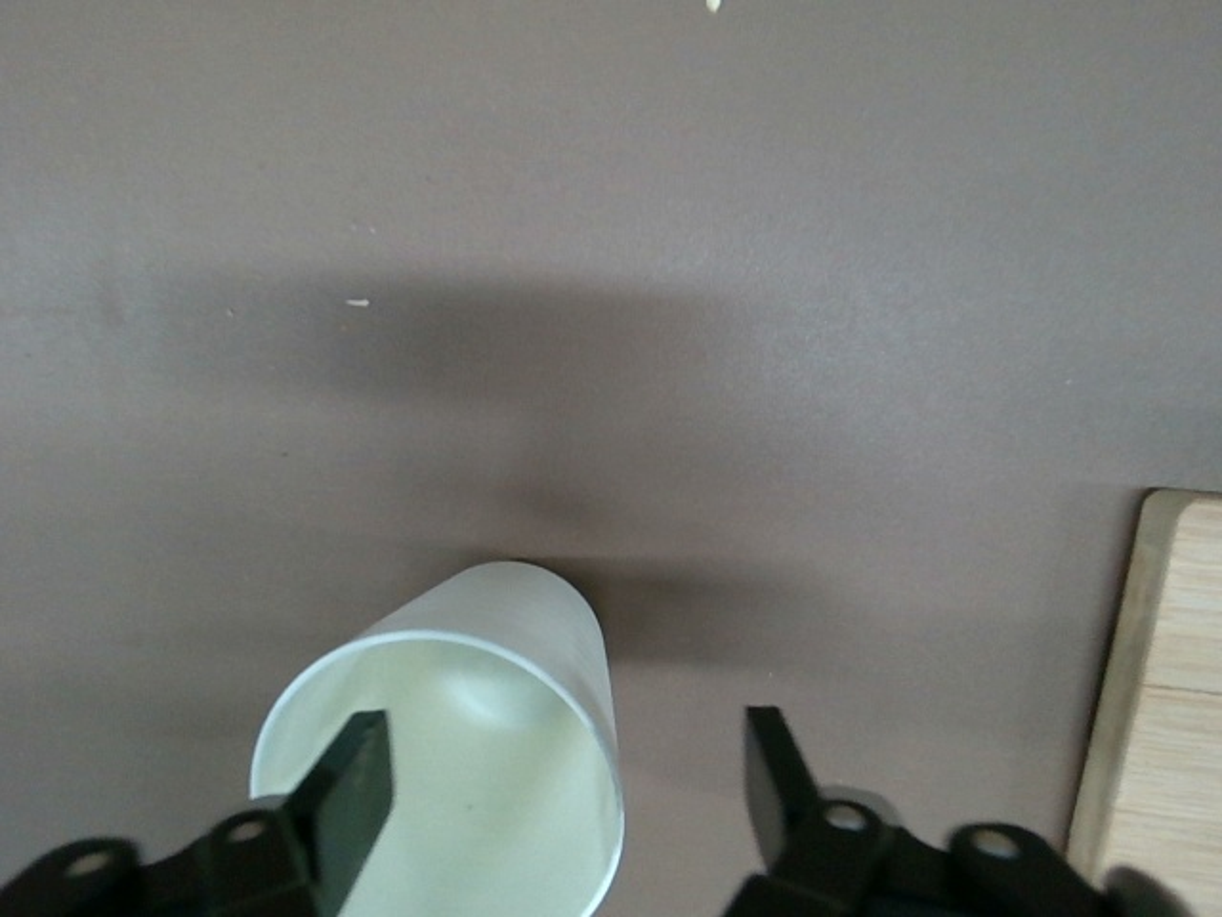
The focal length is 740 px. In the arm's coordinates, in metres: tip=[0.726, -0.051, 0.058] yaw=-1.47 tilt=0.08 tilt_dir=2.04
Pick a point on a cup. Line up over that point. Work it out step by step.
Cup: pixel (485, 673)
Spot straight below the gripper: (589, 643)
Error right in the image ≈ -0.032 m
Error up in the image ≈ -0.013 m
Image right, in the arm's axes = (cos(yaw), sin(yaw)) = (cos(-1.47), sin(-1.47)) = (0.101, -0.995)
Image up, in the arm's axes = (-sin(yaw), cos(yaw)) = (0.995, 0.101)
Move = error right × image right + error up × image up = -0.032 × (0.101, -0.995) + (-0.013) × (0.995, 0.101) = (-0.016, 0.031) m
New position = tip + move = (0.726, -0.051) + (-0.016, 0.031) = (0.710, -0.020) m
Distance to move = √((-0.016)² + 0.031²) = 0.035 m
Lined up to begin with (within 0.02 m)? 0.035 ≥ 0.02, so no
